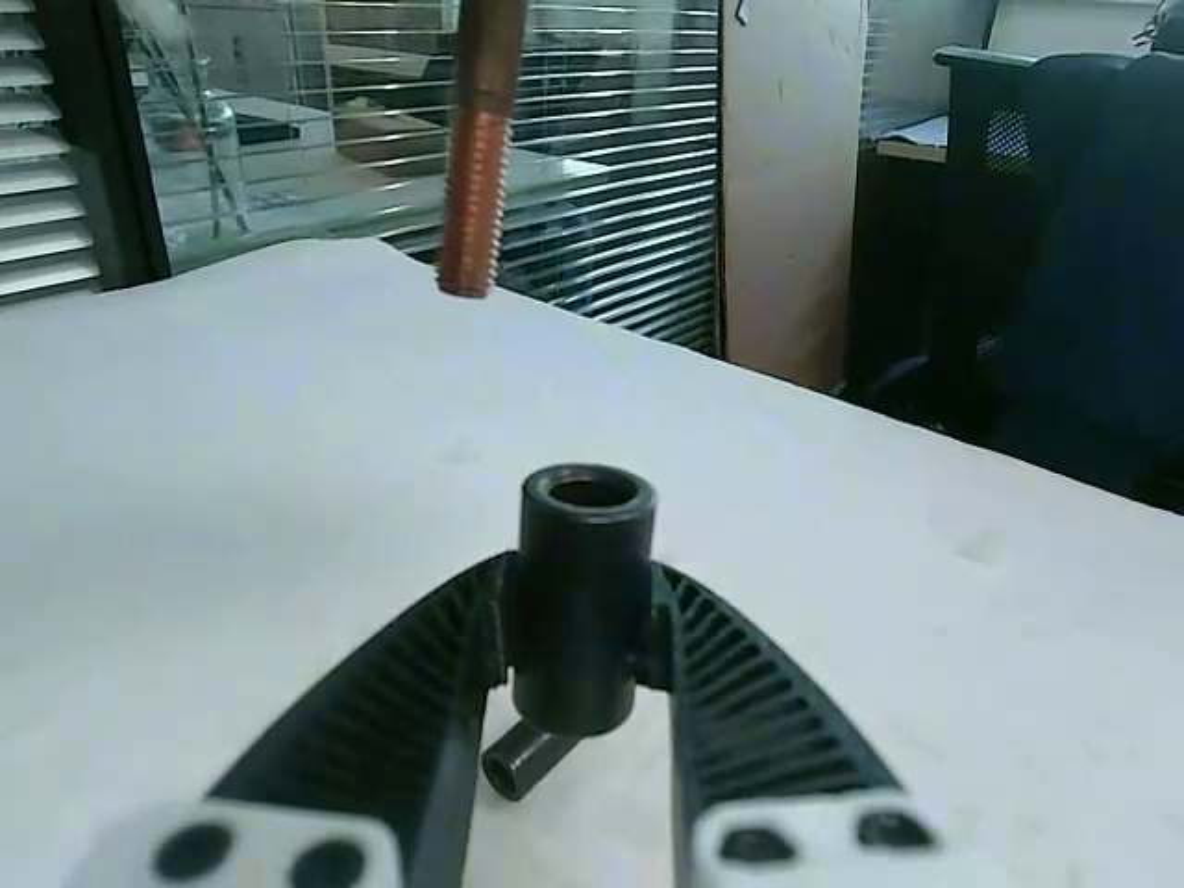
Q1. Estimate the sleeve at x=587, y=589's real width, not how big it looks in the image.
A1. Width-wise, the sleeve at x=587, y=589 comes in at 23 mm.

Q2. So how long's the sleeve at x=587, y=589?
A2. The longest measurement of the sleeve at x=587, y=589 is around 43 mm.

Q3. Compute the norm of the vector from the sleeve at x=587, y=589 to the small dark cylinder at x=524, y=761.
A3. The distance from the sleeve at x=587, y=589 to the small dark cylinder at x=524, y=761 is 158 mm.

